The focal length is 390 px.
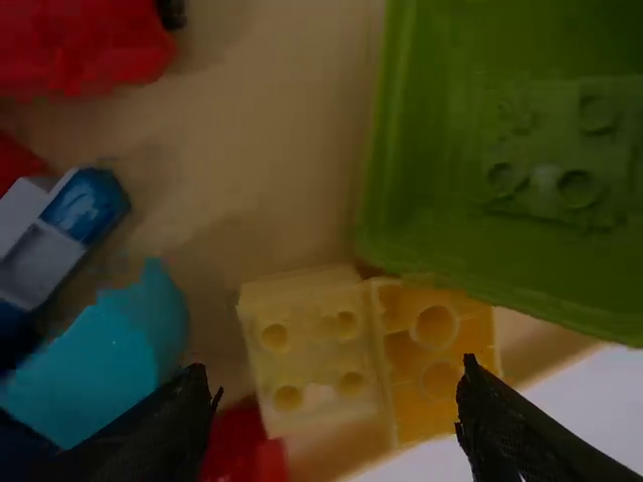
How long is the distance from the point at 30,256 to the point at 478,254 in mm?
105

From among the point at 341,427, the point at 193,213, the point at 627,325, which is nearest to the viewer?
the point at 627,325

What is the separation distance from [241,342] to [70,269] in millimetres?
49

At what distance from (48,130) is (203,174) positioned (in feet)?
0.127

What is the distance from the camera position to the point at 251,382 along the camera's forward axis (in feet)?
0.394

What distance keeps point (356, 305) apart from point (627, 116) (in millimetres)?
73

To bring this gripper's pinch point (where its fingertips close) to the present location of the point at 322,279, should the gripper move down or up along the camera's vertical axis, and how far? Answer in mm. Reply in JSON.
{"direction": "up", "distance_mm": 25}

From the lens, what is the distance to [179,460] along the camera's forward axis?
8.0 cm

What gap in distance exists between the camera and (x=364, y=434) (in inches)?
4.99

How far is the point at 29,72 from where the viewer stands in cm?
7.8

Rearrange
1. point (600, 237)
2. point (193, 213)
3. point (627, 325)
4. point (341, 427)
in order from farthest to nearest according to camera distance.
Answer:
1. point (341, 427)
2. point (193, 213)
3. point (600, 237)
4. point (627, 325)

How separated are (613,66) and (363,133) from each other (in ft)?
0.193

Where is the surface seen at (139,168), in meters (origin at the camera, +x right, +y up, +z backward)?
(-0.050, 0.020, -0.102)

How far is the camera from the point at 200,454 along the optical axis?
0.288 ft

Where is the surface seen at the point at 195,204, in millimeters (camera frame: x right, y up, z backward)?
(-37, 11, -106)

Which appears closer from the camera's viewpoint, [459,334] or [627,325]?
[627,325]

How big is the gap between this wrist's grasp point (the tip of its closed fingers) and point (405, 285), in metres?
0.030

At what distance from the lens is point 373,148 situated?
0.097m

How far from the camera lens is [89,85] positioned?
0.275 feet

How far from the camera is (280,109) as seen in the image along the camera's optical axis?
0.342 ft

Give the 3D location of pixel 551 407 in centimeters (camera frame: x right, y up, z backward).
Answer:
(8.1, -5.9, -14.2)

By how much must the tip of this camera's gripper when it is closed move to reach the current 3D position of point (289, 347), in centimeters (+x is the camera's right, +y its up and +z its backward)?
(-1.1, 0.8, -0.5)

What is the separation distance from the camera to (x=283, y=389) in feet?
0.339

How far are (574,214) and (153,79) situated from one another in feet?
0.334

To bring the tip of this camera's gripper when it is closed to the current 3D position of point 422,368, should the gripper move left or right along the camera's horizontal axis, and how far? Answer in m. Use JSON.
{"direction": "right", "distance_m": 0.024}

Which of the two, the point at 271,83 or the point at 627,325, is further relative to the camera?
the point at 271,83

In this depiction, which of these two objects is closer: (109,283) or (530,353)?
(109,283)
